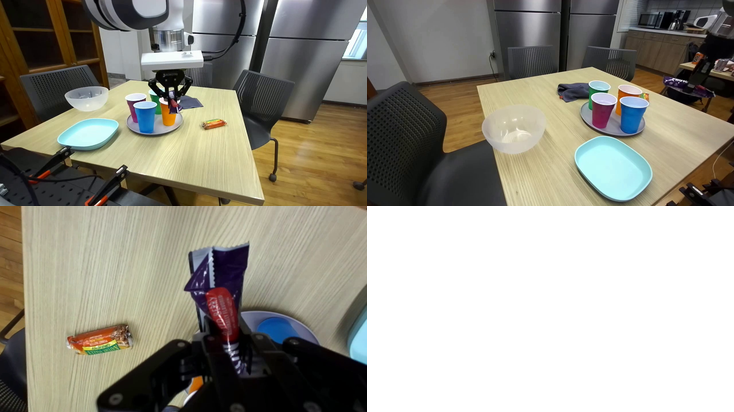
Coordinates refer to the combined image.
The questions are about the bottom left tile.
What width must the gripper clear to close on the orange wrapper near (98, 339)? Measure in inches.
1.7 in
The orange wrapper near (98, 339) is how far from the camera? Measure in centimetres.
37.6 cm
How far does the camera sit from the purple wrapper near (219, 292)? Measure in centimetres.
13.1 cm
